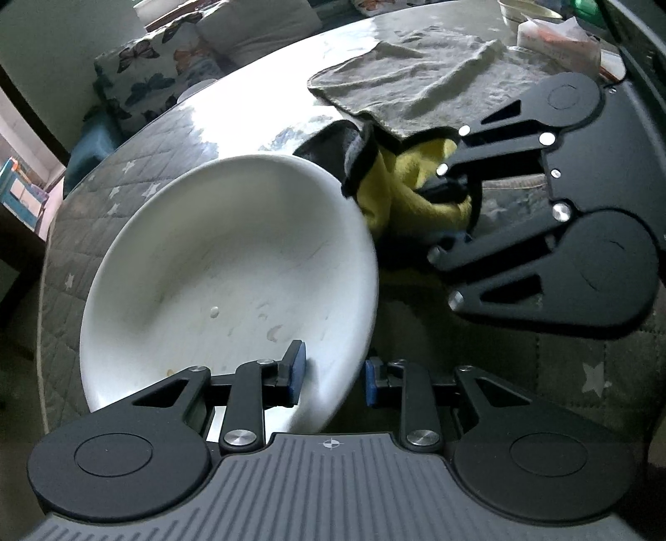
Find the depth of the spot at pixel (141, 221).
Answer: The distance between the lens and the spot at pixel (141, 221) is 8.2 in.
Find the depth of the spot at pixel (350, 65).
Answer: The distance between the lens and the spot at pixel (350, 65) is 14.0 in.
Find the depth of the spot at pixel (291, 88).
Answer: The distance between the lens and the spot at pixel (291, 88) is 14.2 in.
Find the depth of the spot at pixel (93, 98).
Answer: The distance between the lens and the spot at pixel (93, 98) is 42.9 in.
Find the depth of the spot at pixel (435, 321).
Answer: The distance between the lens and the spot at pixel (435, 321) is 7.0 in.
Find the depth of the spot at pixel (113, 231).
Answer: The distance between the lens and the spot at pixel (113, 231) is 12.0 in.
